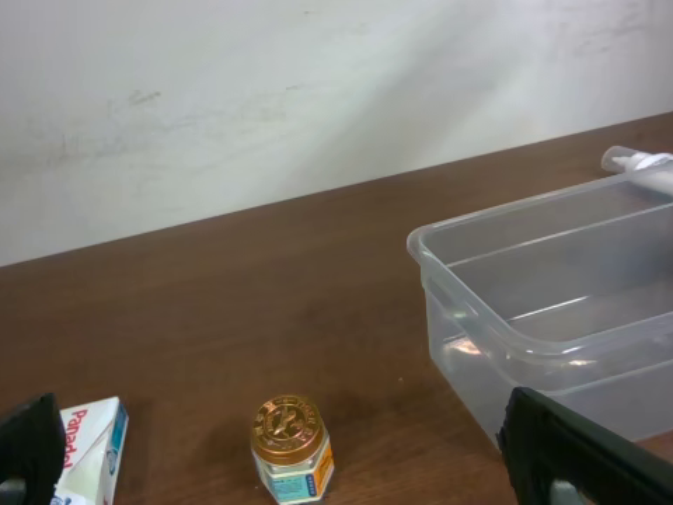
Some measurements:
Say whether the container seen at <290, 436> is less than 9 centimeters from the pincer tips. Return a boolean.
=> False
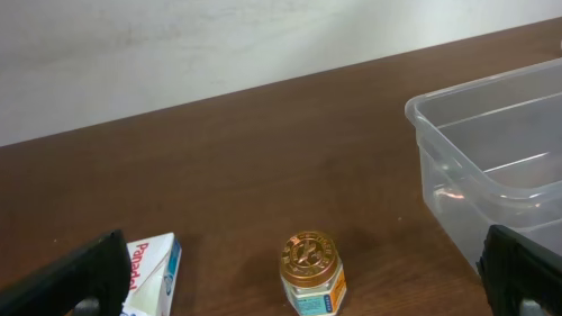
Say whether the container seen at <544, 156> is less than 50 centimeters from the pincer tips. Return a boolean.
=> True
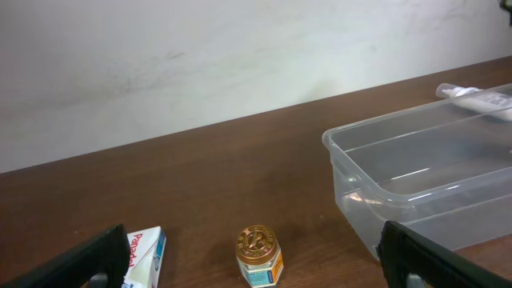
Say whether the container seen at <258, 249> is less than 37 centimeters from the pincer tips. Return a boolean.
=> True
